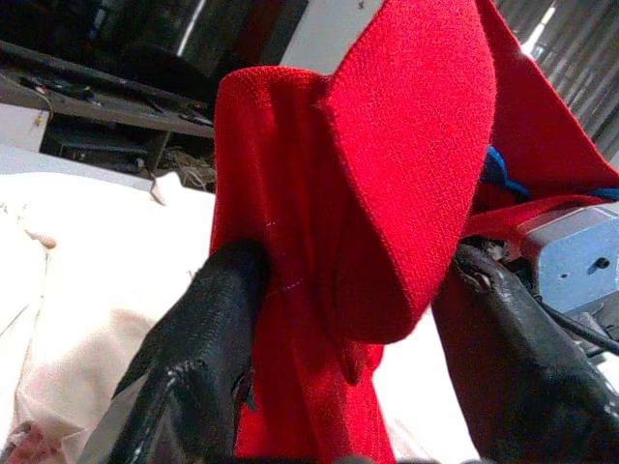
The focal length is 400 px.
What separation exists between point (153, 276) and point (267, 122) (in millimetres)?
323

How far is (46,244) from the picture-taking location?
0.33 m

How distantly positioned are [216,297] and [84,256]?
318mm

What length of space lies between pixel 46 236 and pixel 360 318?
0.35m

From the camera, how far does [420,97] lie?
2.80 inches

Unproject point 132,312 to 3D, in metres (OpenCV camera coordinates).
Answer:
(-0.141, 0.062, 0.308)

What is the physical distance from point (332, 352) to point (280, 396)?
19mm

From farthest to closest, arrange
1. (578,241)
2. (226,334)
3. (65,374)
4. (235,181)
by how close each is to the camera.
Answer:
(65,374)
(578,241)
(235,181)
(226,334)

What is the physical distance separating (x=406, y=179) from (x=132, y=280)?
1.083ft

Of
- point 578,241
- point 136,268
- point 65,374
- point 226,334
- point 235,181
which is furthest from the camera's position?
point 136,268

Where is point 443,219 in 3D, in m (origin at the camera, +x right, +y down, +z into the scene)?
(0.024, -0.002, 0.072)

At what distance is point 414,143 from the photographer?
0.233ft

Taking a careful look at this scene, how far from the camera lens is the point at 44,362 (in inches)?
8.97

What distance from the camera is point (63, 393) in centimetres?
21.9

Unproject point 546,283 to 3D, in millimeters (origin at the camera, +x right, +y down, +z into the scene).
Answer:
(104, 23, 175)

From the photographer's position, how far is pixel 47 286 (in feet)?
0.92

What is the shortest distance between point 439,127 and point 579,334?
0.15m

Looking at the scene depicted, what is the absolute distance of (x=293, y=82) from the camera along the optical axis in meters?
0.08

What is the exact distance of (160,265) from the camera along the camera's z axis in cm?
39.7

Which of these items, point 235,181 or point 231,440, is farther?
point 235,181

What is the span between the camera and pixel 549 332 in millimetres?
62

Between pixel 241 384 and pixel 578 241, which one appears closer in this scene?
pixel 241 384

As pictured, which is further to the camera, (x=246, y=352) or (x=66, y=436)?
(x=66, y=436)
